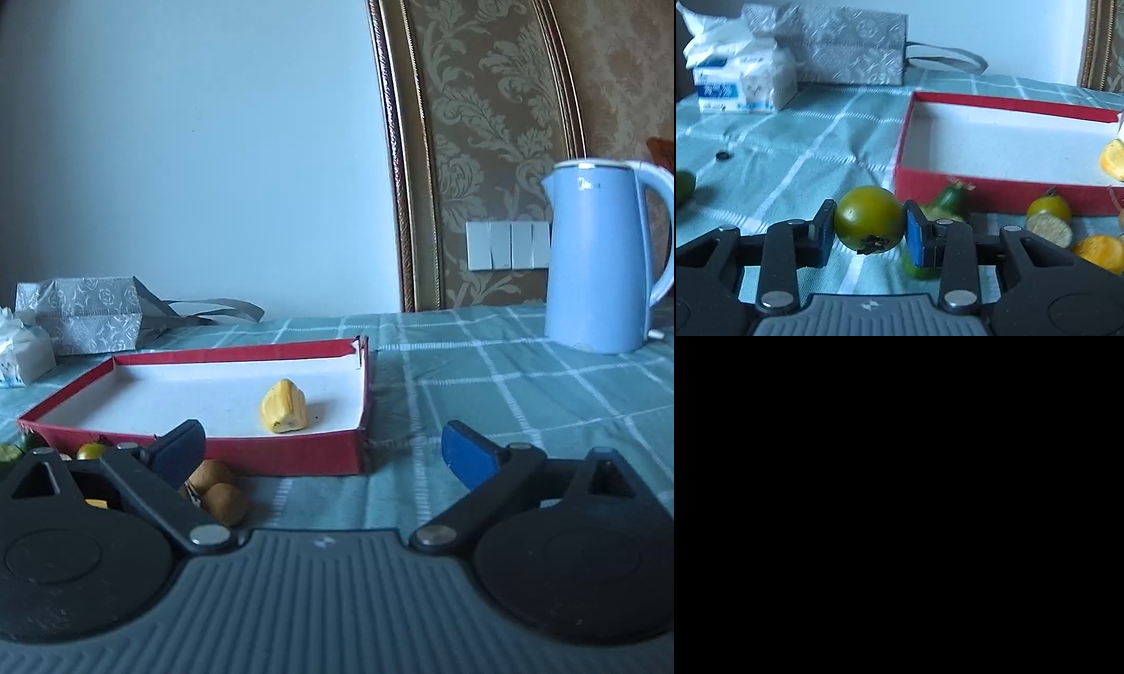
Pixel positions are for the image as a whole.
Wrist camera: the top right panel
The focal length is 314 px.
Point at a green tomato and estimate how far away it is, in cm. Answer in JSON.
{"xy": [869, 219], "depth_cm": 12.7}
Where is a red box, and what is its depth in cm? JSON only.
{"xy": [994, 192], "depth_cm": 21.7}
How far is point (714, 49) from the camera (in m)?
0.392
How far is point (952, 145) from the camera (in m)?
0.330
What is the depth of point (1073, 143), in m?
0.329
